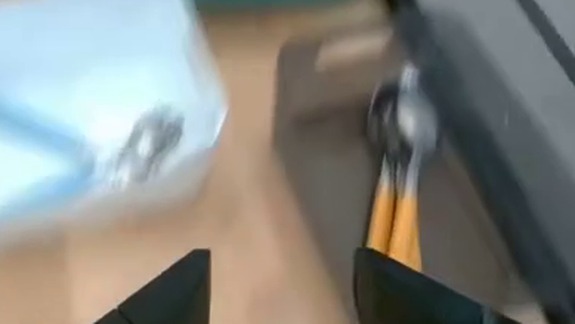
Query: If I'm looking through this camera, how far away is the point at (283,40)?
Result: Around 419 mm.
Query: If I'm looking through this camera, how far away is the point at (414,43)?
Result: Around 358 mm.
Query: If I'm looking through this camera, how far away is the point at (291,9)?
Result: Around 433 mm.
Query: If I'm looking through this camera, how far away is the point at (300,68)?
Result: Around 330 mm.
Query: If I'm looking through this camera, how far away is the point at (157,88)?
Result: Around 367 mm.
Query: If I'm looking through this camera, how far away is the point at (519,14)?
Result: Around 1716 mm.
